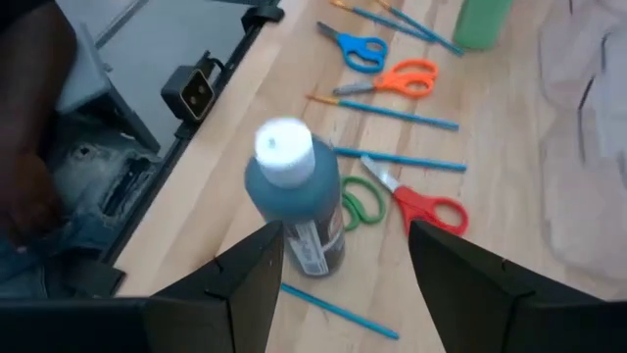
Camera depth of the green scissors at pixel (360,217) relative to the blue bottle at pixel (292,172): farther.
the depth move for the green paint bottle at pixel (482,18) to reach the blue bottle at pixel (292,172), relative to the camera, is closer
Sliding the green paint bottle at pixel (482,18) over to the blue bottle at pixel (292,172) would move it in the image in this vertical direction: down.
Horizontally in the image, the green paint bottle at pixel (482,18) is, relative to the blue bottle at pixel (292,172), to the right.
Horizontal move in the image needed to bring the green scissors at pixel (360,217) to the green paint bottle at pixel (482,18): right.
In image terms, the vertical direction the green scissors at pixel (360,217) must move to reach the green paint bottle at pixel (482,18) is up.
